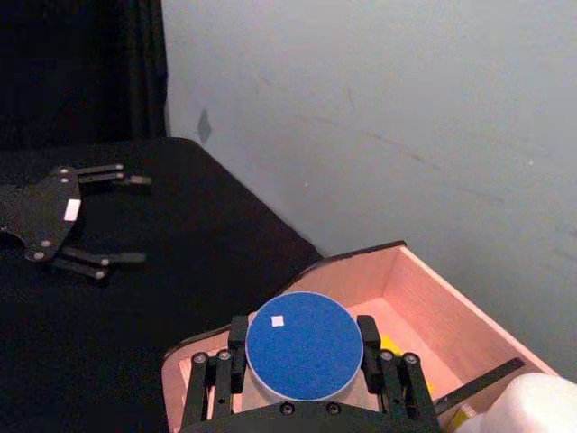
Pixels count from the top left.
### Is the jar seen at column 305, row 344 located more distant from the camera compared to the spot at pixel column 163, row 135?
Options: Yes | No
No

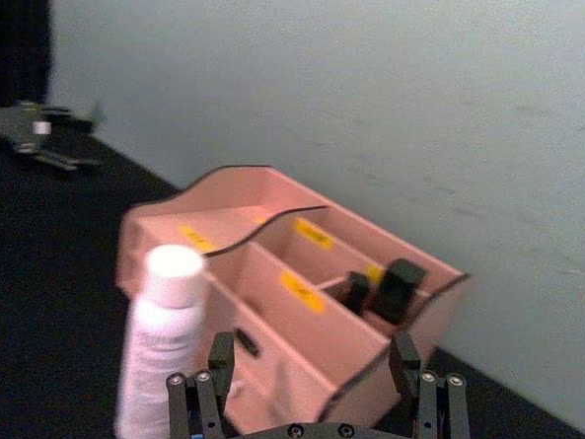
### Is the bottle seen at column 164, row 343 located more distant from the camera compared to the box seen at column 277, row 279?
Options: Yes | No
No

